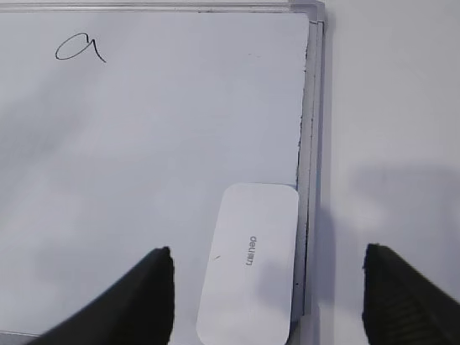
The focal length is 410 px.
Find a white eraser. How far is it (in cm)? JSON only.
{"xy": [250, 269], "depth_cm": 29.2}
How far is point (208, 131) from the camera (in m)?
0.410
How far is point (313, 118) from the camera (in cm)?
41.5
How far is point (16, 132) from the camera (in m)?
0.422
